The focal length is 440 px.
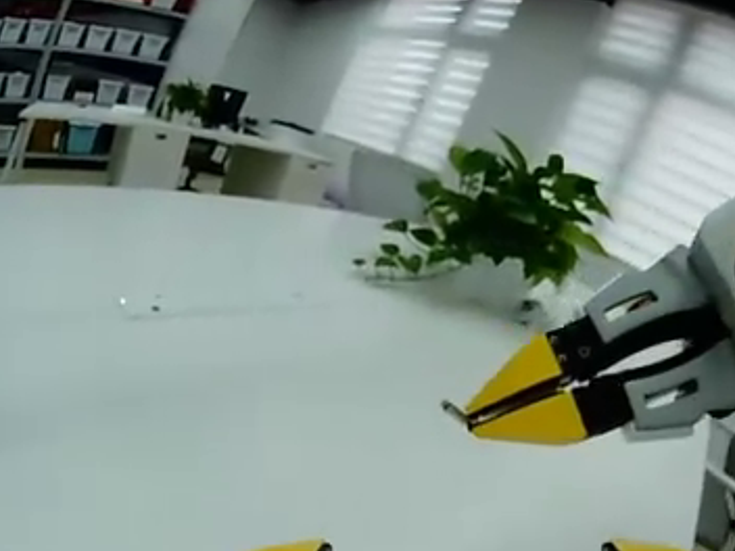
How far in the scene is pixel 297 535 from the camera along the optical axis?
0.828 ft

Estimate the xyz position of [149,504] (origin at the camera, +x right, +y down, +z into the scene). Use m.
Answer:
(-0.150, 0.136, 0.236)

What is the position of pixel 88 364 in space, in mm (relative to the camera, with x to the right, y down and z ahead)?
(-258, 64, 340)

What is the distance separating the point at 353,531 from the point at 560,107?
2.845m

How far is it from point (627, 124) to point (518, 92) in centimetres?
80.9

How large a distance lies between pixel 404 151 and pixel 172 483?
3.405m

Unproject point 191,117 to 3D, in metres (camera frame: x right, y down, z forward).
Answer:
(-1.385, -1.237, 3.079)

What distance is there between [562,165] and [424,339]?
0.516m

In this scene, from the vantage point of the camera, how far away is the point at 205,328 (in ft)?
1.539

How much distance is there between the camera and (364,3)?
4131mm

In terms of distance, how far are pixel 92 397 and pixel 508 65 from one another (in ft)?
10.496

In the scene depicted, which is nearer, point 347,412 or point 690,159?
point 347,412

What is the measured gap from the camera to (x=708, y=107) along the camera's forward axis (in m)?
1.823

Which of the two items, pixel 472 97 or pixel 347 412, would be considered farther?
pixel 472 97

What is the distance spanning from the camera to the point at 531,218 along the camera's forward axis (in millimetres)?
765

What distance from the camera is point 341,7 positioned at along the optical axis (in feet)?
14.489

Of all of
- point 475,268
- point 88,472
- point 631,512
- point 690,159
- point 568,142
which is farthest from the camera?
point 568,142

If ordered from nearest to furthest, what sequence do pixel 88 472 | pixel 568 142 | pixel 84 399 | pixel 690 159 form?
pixel 88 472 → pixel 84 399 → pixel 690 159 → pixel 568 142

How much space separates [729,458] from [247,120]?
3931 mm

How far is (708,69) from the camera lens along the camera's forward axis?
1812mm

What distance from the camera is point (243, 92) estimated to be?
347.8cm

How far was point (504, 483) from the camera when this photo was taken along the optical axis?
0.365m
